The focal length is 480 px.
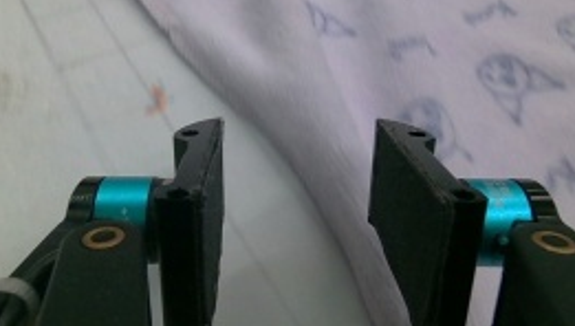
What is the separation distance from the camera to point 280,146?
12.8 centimetres

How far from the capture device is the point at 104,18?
0.153 meters

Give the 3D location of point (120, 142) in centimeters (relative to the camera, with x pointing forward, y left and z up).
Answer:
(13.0, 4.7, 0.6)

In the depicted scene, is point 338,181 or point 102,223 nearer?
point 102,223

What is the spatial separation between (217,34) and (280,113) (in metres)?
0.042

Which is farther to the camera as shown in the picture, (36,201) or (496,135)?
(496,135)

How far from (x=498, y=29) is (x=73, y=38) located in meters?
0.156

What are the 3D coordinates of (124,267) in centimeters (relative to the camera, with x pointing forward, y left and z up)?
(6.2, 2.2, -1.4)

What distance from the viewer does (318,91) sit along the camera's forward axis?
0.434 ft

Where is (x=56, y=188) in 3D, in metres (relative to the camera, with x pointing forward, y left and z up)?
(0.119, 0.059, -0.007)

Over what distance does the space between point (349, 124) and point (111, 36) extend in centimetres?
8.2

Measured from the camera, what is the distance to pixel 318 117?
126 millimetres

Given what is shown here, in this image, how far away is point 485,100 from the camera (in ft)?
0.542

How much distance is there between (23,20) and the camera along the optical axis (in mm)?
146

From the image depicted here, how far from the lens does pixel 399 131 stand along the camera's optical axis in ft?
0.323

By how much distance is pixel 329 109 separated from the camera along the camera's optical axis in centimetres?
12.9

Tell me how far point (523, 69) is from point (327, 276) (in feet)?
0.371

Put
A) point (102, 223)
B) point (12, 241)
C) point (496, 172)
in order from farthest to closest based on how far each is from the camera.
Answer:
point (496, 172) → point (12, 241) → point (102, 223)

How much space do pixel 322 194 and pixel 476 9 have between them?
0.119m

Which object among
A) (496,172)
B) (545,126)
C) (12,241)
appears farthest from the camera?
(545,126)

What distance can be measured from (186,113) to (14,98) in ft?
0.161

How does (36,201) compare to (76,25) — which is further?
(76,25)

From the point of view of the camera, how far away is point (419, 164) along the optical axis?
8.5cm
